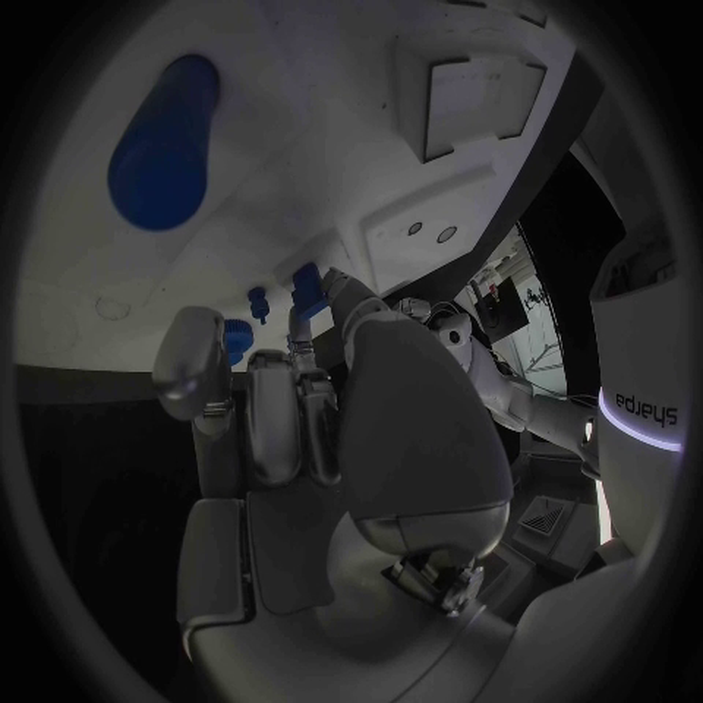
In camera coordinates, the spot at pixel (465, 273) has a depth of 361 mm.
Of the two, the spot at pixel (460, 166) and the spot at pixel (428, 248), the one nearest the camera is the spot at pixel (460, 166).
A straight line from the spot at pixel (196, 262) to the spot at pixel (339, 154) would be 87 mm long.
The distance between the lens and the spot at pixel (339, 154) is 74 mm.
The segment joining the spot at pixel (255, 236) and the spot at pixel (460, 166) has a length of 138 mm.
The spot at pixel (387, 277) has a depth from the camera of 202 mm.
